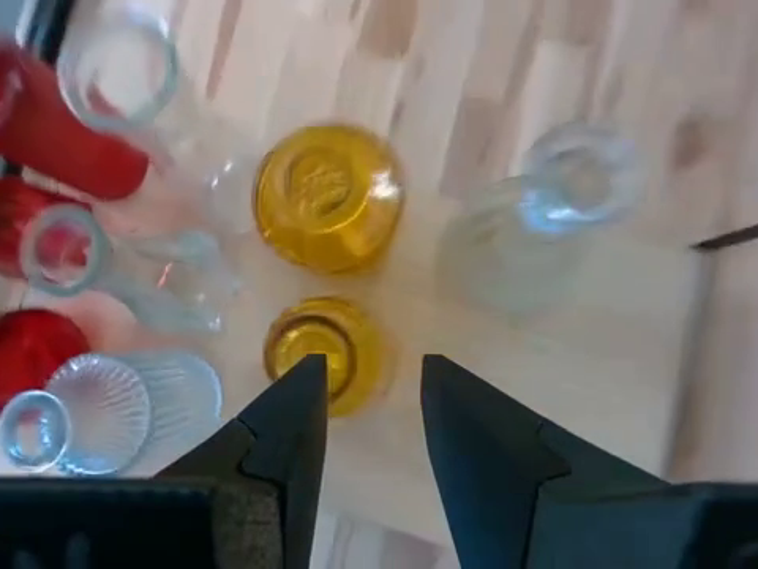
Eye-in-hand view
[INFO] L/R of the larger amber vase w.r.t. gripper: left
[INFO] forward gap from the gripper tips along the gripper's axis to the larger amber vase: 12.1 centimetres
